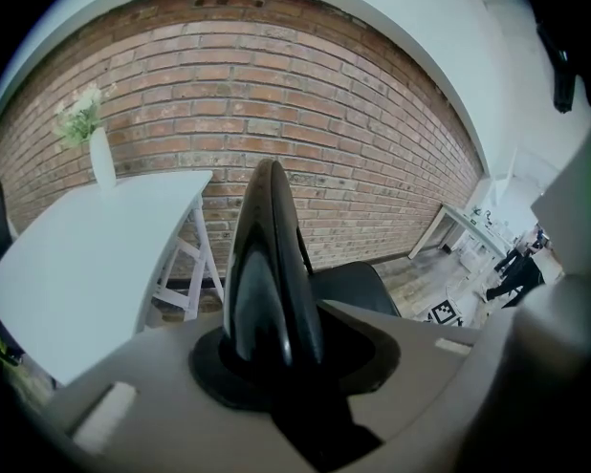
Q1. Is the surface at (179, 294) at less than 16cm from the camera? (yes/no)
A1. no

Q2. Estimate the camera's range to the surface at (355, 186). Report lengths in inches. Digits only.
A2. 26.8

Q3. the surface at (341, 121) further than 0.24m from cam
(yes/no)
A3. yes

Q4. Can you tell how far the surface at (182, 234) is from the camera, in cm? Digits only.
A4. 56.8

